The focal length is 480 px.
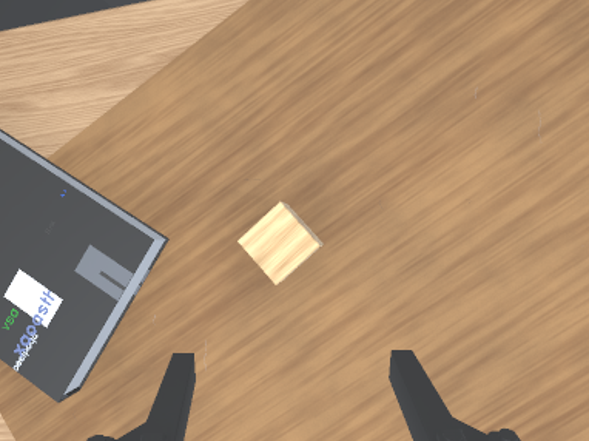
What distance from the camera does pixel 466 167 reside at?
0.304 metres

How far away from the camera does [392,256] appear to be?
12.14 inches

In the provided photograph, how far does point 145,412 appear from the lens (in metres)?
0.325

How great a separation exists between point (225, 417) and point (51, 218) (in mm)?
174

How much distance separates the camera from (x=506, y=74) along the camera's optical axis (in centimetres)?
30.2

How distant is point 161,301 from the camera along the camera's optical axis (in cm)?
32.5

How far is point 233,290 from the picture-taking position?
0.320 metres

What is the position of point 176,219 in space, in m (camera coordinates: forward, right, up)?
(0.325, -0.081, 0.001)

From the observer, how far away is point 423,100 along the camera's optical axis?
0.308 metres

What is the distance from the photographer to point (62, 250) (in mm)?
306

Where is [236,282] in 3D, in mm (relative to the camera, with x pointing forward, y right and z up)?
(319, -39, -41)

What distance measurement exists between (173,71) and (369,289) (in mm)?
197

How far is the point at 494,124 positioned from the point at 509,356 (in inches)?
5.55

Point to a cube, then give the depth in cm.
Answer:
(279, 242), 28.1 cm

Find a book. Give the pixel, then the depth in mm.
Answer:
[14,250], 310 mm

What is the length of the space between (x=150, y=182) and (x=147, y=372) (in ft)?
0.424
